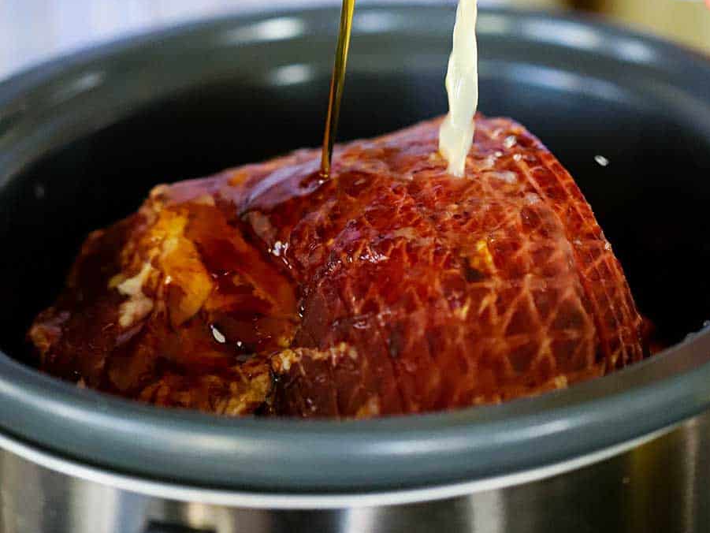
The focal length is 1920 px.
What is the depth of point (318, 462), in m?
0.51
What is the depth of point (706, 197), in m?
0.70
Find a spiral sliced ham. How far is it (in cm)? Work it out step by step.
Location: (351, 287)
Opposite edges: (39, 315), (615, 263)
Size in pixels = √((615 − 39)² + (315 − 263)²) = 578 px
Physical size ≈ 19.0 cm
Depth = focal length × physical size ÷ size in pixels = 1920 × 19.0 ÷ 578 = 63.1 cm
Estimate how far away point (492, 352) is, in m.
0.59
